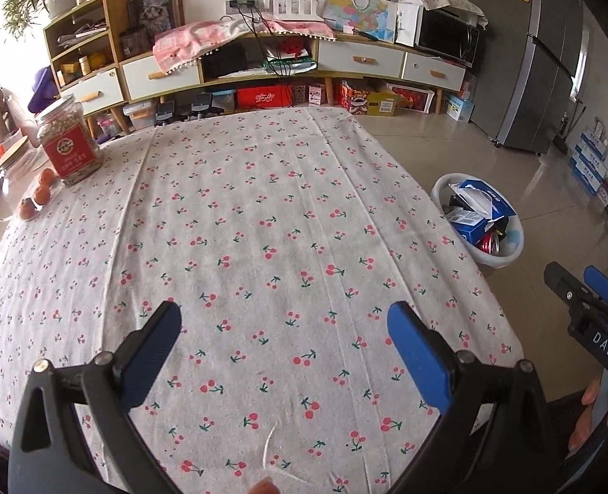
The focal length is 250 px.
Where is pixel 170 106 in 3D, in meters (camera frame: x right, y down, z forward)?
(-0.606, -0.646, 0.922)

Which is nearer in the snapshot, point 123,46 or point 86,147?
point 86,147

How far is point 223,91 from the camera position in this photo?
1009 mm

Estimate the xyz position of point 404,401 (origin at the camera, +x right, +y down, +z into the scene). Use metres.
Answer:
(0.084, 0.127, 0.168)

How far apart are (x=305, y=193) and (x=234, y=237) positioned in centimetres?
10.4

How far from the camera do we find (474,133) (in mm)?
1249

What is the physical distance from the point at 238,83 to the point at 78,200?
1041 mm

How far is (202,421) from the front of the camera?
151 millimetres

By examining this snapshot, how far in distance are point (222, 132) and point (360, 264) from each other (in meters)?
0.322

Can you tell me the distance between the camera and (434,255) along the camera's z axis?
0.265 m

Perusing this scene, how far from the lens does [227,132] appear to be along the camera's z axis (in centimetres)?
38.9

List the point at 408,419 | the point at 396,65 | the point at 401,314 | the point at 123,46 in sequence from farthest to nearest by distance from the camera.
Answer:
1. the point at 396,65
2. the point at 123,46
3. the point at 408,419
4. the point at 401,314

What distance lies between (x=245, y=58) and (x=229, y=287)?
3.932 ft

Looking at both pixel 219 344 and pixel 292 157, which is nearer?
pixel 219 344

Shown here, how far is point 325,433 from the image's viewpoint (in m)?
0.153

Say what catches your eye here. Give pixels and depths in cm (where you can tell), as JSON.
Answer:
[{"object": "red label", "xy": [69, 141]}, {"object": "tabletop", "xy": [253, 230], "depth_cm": 26.7}]

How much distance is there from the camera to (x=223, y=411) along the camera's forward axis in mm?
159

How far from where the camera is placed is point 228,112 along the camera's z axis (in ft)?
3.570
